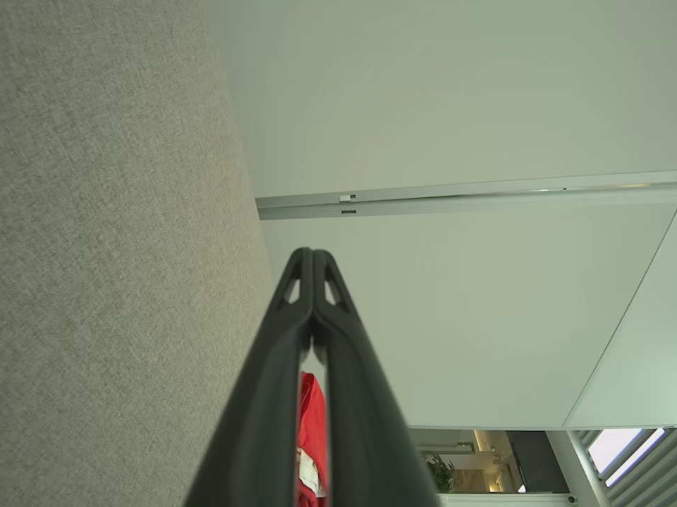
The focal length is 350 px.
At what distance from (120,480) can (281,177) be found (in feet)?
2.248

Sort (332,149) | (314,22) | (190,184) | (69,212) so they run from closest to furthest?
(69,212) < (190,184) < (314,22) < (332,149)

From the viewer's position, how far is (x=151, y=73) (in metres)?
0.210

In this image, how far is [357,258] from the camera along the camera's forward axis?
934mm

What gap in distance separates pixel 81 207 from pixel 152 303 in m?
0.078

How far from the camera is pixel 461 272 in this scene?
96.0cm

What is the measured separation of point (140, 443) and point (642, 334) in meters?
1.341

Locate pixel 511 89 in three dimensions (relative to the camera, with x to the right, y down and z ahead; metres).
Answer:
(0.327, -0.312, 0.673)

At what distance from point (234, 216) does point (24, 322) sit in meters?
0.243

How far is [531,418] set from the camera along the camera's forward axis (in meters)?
1.355

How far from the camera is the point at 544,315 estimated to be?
3.421 feet

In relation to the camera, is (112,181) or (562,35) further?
(562,35)

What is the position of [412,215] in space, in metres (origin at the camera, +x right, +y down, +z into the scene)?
(0.179, -0.092, 0.861)

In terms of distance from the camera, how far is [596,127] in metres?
0.718

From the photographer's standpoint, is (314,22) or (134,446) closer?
(134,446)

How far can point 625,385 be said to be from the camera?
122.0cm

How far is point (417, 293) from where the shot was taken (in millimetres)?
1008

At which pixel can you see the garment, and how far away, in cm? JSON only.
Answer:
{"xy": [312, 429], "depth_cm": 52.8}
